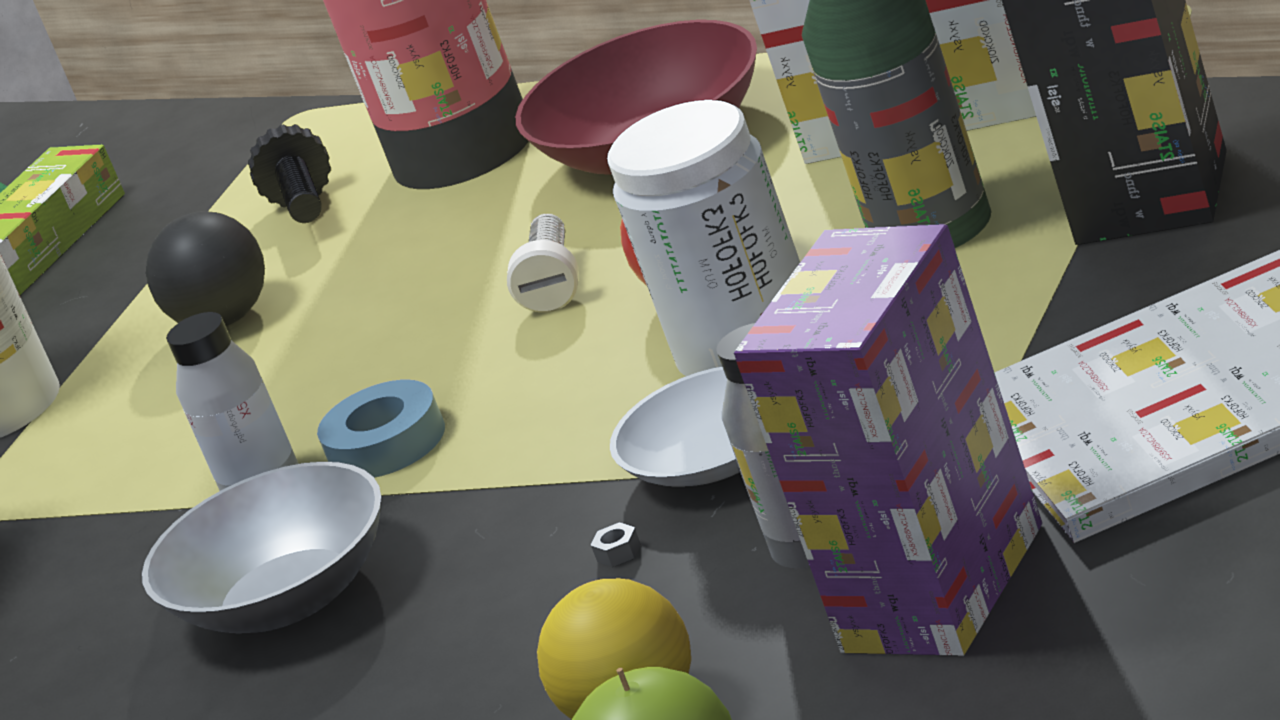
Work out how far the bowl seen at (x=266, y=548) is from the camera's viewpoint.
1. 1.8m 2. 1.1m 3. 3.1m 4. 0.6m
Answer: 1. 1.8m
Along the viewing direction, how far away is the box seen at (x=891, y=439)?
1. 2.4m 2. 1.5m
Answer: 2. 1.5m
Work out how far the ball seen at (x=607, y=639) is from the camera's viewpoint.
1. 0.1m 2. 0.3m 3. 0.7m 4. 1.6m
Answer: 4. 1.6m
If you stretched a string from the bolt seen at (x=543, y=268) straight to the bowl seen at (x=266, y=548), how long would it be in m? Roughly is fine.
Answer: 0.2m
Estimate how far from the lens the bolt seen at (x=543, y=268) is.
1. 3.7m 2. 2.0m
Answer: 2. 2.0m
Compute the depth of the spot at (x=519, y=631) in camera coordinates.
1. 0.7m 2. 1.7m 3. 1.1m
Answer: 2. 1.7m
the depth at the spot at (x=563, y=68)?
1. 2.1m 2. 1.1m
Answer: 1. 2.1m
